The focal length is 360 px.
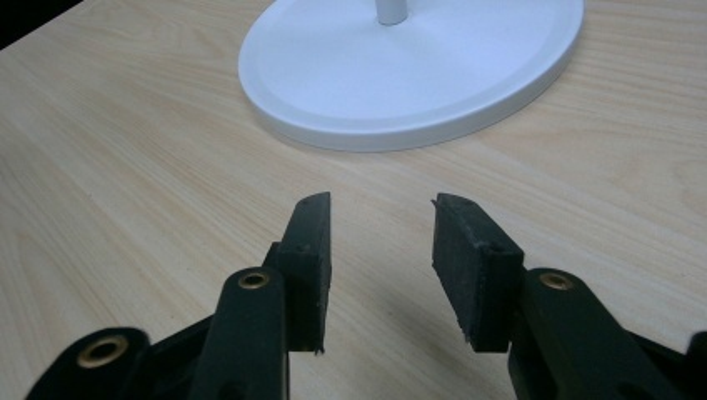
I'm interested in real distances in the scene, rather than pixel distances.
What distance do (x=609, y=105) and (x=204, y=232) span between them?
19.8cm

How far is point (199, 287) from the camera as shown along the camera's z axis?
15.8cm

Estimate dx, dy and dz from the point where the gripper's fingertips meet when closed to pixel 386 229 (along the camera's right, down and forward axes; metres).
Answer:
(0.005, 0.006, 0.041)

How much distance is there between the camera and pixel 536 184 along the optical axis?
15.0 centimetres

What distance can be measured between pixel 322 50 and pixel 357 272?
14.7 centimetres

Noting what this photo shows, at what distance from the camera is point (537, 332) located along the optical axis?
0.060 meters

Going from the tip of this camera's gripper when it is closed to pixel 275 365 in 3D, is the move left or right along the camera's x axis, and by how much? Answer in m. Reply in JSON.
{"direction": "left", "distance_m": 0.019}

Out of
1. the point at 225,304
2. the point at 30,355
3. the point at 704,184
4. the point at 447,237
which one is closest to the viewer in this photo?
the point at 225,304

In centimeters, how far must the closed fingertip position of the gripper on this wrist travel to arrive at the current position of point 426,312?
4.2

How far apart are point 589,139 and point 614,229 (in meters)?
0.045

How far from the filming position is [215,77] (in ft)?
0.839

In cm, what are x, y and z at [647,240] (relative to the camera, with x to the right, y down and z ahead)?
(10.4, 1.5, 12.7)

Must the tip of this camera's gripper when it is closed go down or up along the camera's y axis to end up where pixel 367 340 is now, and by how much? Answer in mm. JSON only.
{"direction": "down", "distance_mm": 44}

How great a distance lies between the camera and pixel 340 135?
0.583 feet

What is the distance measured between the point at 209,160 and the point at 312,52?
0.092 m

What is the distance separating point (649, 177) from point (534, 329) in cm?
11.9

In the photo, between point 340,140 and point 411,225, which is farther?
point 340,140

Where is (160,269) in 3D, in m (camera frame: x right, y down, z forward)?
(-0.089, 0.032, 0.168)

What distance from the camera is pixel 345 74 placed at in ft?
0.674

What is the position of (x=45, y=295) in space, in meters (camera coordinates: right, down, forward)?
(-0.149, 0.047, 0.174)

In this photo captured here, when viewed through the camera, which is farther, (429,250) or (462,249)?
(429,250)

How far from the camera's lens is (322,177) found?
17.8 cm

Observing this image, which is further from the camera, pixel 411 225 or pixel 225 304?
pixel 411 225

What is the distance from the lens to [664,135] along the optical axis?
149 mm

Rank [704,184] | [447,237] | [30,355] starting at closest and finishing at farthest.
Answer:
[447,237] < [704,184] < [30,355]

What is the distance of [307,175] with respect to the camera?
0.594ft

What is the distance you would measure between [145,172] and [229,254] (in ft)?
0.297
